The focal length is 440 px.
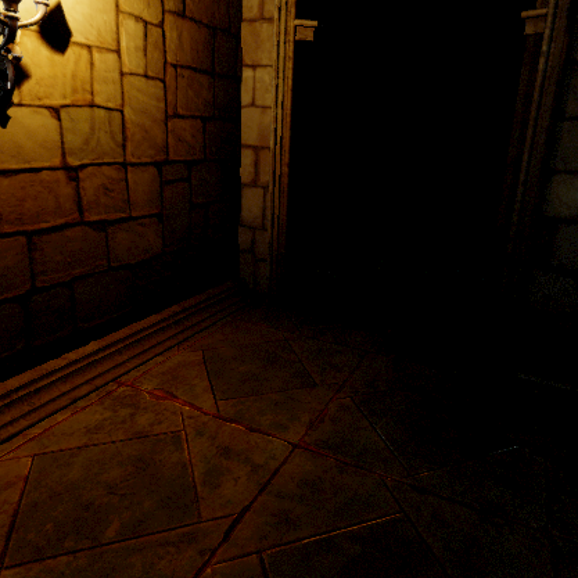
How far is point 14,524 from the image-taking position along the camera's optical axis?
2017 millimetres

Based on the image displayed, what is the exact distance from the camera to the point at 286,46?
3.67 m

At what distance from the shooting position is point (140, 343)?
3346mm

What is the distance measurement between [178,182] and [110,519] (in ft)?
7.70

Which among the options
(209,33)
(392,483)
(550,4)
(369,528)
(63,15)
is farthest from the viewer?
(209,33)

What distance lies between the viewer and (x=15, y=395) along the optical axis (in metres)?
2.63

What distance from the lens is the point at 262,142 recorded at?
13.2 ft

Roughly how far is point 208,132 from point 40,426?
2438mm

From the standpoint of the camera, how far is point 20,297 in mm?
2632

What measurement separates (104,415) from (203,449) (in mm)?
675

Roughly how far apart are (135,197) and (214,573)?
2339 mm

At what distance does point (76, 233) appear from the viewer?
2.84 meters

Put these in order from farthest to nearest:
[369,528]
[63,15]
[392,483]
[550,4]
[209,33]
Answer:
[209,33] → [550,4] → [63,15] → [392,483] → [369,528]

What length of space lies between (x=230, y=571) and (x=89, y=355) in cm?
174

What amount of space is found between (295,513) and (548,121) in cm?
293

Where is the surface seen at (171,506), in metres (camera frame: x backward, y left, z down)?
(-2.10, 0.51, 0.95)

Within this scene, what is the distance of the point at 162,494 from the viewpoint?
2169 millimetres

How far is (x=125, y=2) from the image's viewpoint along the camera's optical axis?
2.75 meters

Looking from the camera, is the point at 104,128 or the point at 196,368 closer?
the point at 104,128

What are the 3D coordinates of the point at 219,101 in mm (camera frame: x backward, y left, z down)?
(-3750, 588, -1624)

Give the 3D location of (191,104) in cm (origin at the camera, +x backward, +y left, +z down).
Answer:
(-346, 76, -147)

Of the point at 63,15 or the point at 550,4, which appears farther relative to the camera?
the point at 550,4

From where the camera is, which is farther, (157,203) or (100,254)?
(157,203)
